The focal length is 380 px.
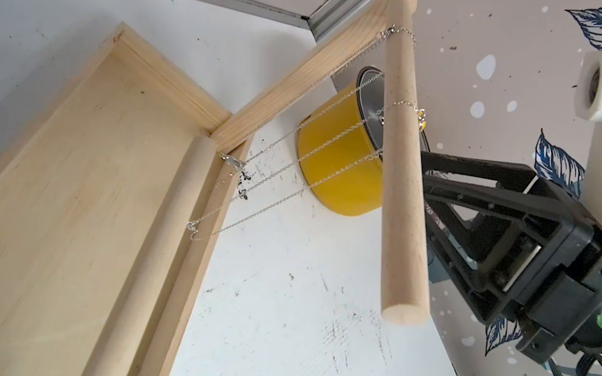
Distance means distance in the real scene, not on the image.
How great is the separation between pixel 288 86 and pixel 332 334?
10.86 inches

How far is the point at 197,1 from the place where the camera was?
49.0cm

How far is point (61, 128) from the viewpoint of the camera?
320mm

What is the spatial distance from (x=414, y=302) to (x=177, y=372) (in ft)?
0.832

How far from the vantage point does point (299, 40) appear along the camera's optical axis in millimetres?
630

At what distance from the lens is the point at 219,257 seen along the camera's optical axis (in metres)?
0.379

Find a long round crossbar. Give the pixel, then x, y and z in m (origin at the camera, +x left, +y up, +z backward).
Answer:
[398,184], at (-0.041, 0.001, -0.153)

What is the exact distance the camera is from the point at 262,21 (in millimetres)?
573

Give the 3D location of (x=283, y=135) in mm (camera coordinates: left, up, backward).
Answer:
(20, 66, -515)

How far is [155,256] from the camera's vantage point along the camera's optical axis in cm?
18.4

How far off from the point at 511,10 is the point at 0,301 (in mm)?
641

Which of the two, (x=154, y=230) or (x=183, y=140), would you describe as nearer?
(x=154, y=230)

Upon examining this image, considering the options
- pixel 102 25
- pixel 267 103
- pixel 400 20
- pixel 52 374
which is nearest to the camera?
pixel 400 20

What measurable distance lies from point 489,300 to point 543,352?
33 millimetres

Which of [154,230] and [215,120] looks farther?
[215,120]

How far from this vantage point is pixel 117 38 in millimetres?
352

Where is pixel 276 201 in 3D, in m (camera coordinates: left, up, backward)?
(0.027, -0.015, -0.463)

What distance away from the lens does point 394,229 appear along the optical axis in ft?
0.464
